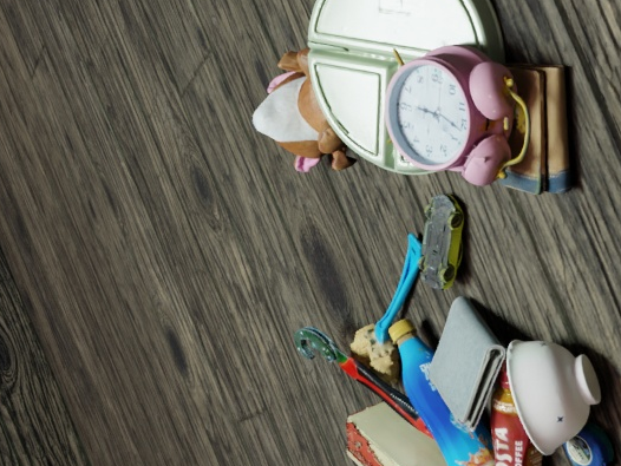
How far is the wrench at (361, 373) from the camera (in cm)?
136.1
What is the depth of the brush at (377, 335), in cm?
132.2
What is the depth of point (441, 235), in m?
1.16
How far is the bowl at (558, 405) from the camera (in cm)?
105.6
